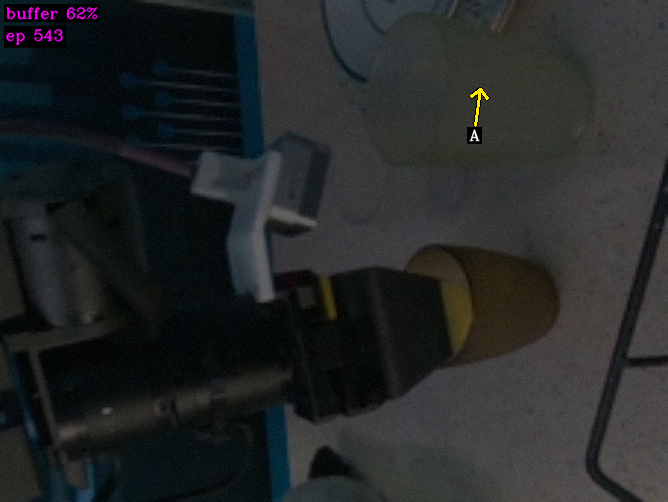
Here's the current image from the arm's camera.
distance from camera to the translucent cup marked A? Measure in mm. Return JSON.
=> {"estimate_mm": 364}
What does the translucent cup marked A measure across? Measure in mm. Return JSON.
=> {"estimate_mm": 72}
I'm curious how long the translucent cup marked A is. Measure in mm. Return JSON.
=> {"estimate_mm": 132}
